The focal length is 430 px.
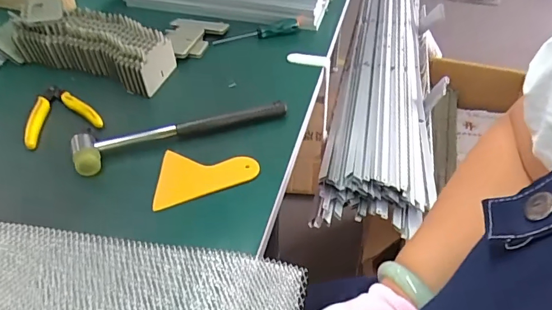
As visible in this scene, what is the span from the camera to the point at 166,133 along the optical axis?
1.597 ft

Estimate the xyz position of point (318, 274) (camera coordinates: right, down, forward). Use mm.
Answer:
(120, 339, 1209)

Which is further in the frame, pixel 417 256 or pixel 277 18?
pixel 277 18

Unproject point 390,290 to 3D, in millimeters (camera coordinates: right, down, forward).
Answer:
(88, 104, 323)

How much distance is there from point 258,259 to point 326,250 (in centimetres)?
88.3

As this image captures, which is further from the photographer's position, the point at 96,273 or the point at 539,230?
the point at 96,273

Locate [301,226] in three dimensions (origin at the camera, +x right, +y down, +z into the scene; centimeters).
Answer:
(7.3, 20.3, 121.8)

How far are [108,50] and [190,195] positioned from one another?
25.5cm

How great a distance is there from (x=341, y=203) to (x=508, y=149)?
328 millimetres

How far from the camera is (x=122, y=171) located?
494 mm

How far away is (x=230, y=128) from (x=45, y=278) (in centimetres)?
23.8

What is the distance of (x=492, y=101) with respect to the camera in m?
1.068

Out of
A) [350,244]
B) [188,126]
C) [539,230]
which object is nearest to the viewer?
[539,230]

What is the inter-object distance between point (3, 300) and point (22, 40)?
384 millimetres

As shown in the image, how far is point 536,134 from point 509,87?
0.914 meters

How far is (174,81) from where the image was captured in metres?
0.632

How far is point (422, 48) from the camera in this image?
107.2cm

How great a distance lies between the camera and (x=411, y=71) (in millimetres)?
1020

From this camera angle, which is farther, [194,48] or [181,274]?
[194,48]

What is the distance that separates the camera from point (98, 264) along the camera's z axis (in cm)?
37.4

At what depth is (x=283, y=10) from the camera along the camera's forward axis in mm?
699

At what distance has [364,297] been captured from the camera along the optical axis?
1.084 feet

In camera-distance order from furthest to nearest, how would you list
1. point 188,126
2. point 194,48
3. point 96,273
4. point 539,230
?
point 194,48
point 188,126
point 96,273
point 539,230
